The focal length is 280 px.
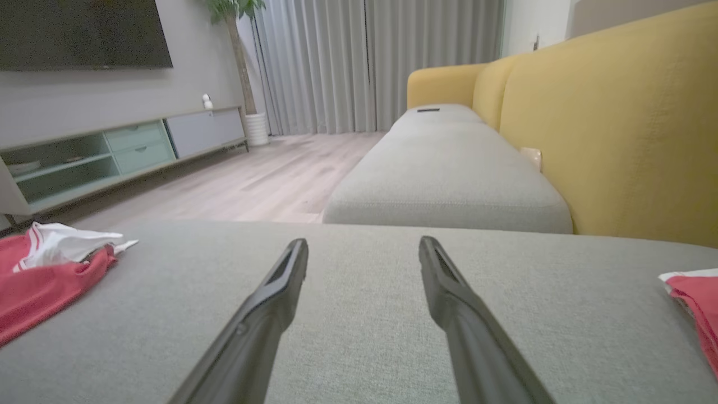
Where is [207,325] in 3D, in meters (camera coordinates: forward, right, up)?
(0.269, -0.149, -0.099)

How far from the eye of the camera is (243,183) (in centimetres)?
206.7

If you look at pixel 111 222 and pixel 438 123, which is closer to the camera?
pixel 438 123

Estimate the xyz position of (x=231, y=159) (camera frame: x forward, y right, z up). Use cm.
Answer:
(290.0, -134.8, 68.0)

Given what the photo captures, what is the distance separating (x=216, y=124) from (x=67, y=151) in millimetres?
1206

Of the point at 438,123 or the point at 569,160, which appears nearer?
the point at 569,160

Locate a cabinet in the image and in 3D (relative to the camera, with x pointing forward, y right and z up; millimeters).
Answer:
[111,151], at (1788, -1651, 483)

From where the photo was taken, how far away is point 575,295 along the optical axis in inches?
10.52

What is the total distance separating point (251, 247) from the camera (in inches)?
15.94

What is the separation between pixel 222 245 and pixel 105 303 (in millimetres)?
153

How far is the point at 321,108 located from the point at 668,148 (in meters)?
3.91

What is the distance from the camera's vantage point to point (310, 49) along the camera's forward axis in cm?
355.7

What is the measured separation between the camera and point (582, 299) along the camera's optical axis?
0.26m

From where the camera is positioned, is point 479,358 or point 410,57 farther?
point 410,57

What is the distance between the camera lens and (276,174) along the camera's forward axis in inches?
87.64

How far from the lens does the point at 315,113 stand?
3928 millimetres

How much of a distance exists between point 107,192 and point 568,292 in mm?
2913

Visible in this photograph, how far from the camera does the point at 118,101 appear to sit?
2124 mm
